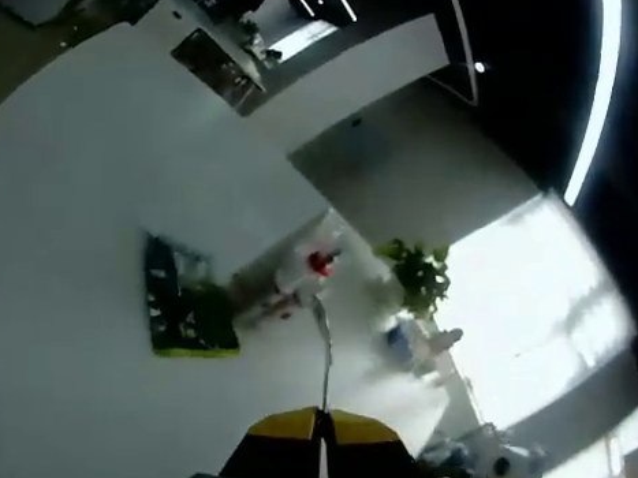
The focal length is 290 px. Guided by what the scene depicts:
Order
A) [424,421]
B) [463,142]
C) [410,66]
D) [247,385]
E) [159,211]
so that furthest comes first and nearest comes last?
[463,142] → [410,66] → [424,421] → [159,211] → [247,385]

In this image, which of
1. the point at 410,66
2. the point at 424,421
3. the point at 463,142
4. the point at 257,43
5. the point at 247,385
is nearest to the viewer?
the point at 247,385

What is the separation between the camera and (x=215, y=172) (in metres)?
0.541

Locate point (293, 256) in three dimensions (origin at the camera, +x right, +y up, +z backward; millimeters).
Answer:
(-30, -20, -331)

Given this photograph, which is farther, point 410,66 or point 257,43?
point 257,43

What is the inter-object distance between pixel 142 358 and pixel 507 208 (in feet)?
9.569

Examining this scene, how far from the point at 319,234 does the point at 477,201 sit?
267.0 centimetres

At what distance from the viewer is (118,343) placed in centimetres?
19.4

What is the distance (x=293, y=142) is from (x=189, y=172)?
2.525 m

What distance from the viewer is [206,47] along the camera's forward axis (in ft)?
7.854

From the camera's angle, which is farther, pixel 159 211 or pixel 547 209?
pixel 547 209

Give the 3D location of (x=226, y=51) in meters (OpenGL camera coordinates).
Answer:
(-0.683, 1.422, -1.743)

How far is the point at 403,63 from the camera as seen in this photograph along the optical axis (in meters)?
2.392

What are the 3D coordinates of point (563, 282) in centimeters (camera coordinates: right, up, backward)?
(217.0, -29.1, -187.0)

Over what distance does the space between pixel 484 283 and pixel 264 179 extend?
2205 millimetres

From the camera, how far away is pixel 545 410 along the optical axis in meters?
1.533

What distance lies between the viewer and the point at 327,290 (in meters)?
0.721

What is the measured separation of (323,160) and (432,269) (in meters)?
2.539

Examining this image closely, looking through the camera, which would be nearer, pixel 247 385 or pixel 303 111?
pixel 247 385

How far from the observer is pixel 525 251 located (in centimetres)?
213.2

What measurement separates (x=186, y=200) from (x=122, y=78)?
31.3 centimetres

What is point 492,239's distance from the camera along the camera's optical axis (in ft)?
7.581

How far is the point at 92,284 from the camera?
20.0cm
